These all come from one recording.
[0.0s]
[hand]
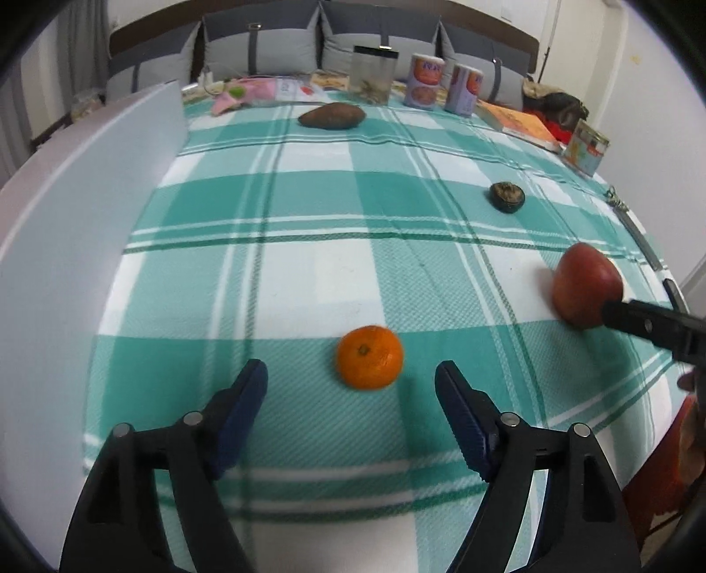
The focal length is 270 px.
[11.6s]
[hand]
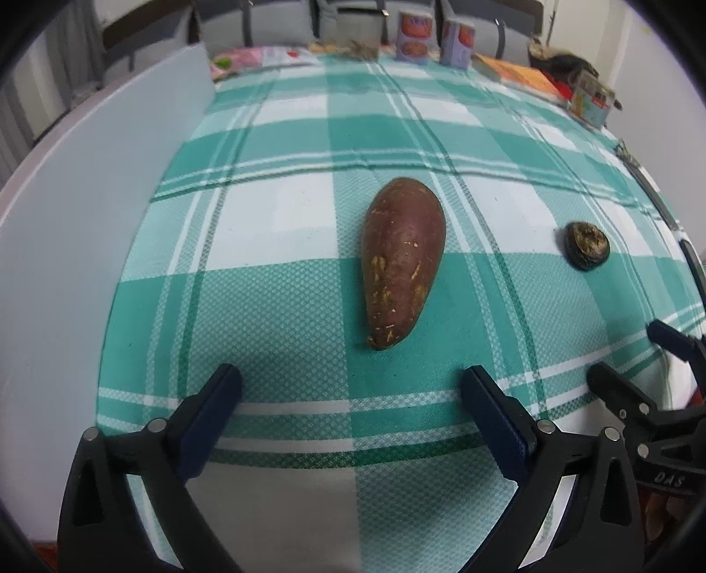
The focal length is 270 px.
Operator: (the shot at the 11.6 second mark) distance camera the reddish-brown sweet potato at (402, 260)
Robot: I'd say 4.1 inches.
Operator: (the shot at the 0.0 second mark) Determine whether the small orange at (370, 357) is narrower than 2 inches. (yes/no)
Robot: yes
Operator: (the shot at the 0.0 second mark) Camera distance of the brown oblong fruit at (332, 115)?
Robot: Around 12.0 inches.
